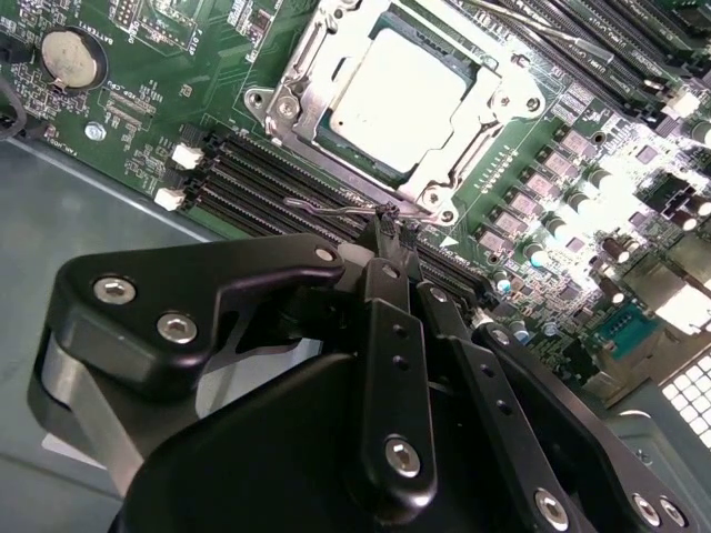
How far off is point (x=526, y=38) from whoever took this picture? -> 0.159 metres
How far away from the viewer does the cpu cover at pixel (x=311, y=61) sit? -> 0.161 metres
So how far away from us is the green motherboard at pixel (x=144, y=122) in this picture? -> 0.179 metres
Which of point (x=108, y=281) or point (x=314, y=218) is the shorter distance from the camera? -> point (x=108, y=281)
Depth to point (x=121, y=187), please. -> 0.191 metres
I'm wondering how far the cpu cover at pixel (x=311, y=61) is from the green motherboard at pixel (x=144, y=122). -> 0.074 metres
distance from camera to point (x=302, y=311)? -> 0.109 metres
